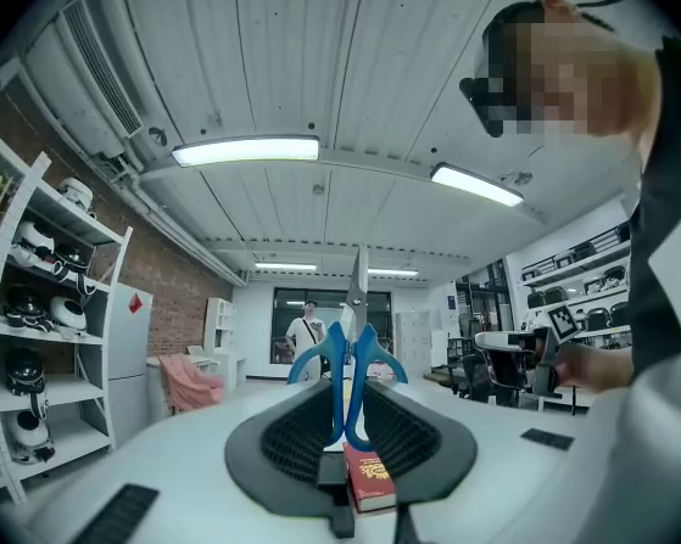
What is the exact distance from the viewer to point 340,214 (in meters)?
2.69

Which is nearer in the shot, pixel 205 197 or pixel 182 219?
pixel 205 197

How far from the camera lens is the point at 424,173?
1715 mm

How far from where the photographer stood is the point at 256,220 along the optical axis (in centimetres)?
278.2

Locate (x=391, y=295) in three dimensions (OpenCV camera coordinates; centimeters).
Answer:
(158.6, 70.9, 552.6)

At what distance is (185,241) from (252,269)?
2.39 meters

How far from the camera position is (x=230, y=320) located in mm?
4054

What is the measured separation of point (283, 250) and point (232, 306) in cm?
218.7

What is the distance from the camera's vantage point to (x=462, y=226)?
107.08 inches

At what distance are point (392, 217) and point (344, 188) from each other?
922 millimetres

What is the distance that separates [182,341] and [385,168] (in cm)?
402.4

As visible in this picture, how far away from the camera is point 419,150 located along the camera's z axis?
1591 mm

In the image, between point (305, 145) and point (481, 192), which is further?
point (481, 192)

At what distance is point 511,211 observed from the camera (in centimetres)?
213.5

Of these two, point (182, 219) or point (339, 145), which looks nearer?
point (339, 145)

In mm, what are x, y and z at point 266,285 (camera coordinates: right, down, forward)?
(-2137, 366, 5079)

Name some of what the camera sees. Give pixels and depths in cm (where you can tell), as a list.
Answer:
- scissors (351, 338)
- person (307, 336): 249.3 cm

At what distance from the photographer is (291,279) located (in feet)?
17.45
